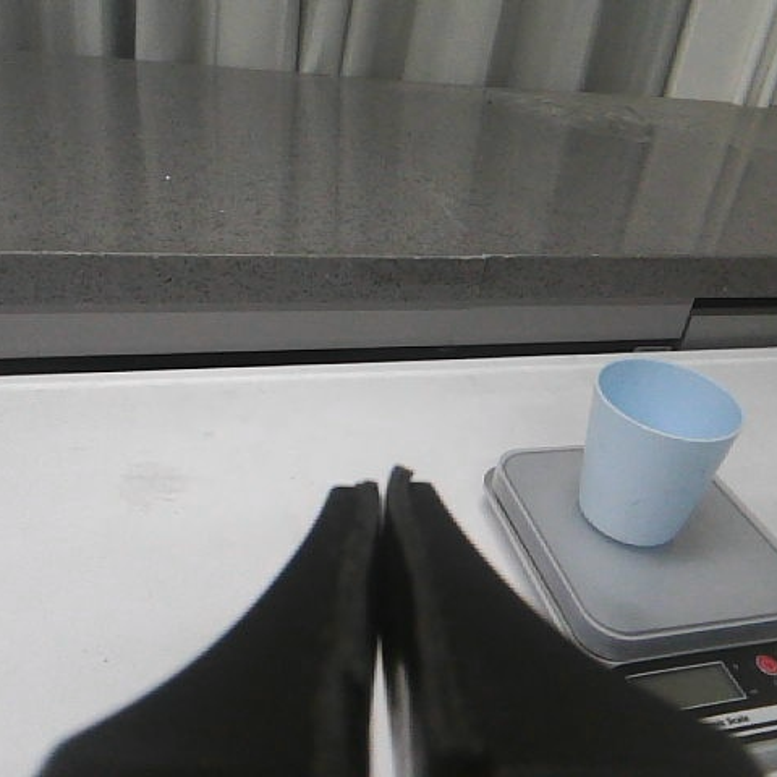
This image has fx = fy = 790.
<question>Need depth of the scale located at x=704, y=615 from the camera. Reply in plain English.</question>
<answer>It's 40.2cm away.</answer>
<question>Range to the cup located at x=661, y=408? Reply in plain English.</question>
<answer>The depth is 45.2cm.</answer>
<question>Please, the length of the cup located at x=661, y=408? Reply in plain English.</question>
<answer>About 10.2cm, I think.</answer>
